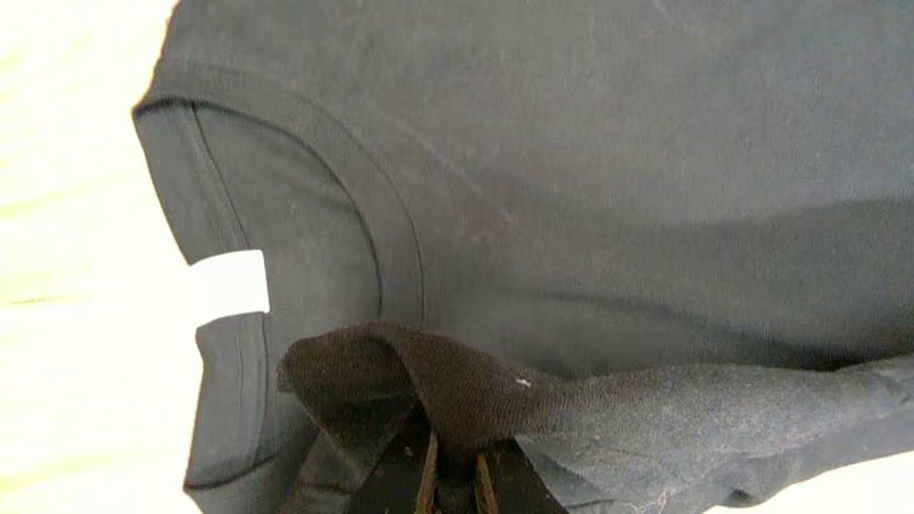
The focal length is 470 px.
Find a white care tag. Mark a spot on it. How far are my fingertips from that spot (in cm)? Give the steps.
Where the fingertips would meet: pixel (453, 422), depth: about 9.5 cm
White care tag: pixel (230, 291), depth: about 21.1 cm
Forward = object depth - fingertip depth = 21.1 - 9.5 = 11.6 cm
Right of the fingertips: about -10.3 cm
Down from the fingertips: about -1.8 cm
Total distance = sqrt(forward^2 + right^2 + down^2) = sqrt(11.6^2 + (-10.3)^2 + (-1.8)^2) = 15.6 cm
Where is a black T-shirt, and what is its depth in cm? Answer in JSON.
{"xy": [589, 184], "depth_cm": 22.0}
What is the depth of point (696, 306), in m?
0.21
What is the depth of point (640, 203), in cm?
22.0
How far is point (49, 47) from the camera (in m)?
0.22
